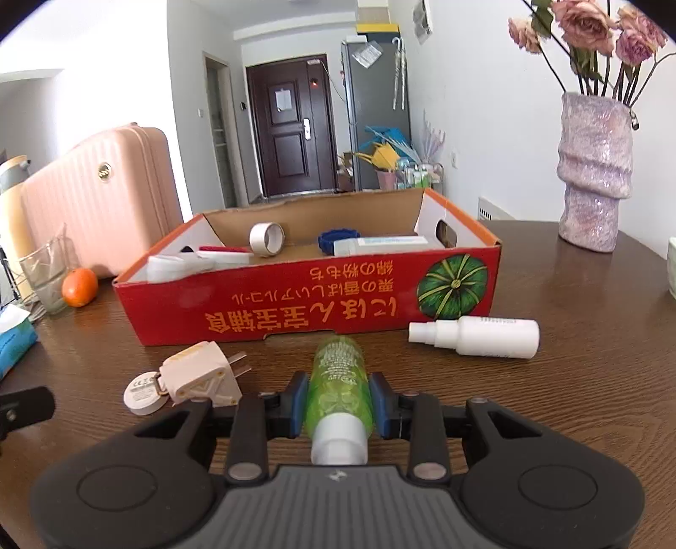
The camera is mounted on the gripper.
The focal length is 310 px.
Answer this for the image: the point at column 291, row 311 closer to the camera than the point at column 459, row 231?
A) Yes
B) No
A
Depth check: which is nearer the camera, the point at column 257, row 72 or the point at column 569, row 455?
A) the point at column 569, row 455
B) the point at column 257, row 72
A
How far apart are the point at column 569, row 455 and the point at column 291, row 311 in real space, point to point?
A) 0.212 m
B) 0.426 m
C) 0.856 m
A
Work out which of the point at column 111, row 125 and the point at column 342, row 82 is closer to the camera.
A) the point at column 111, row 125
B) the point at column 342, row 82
A
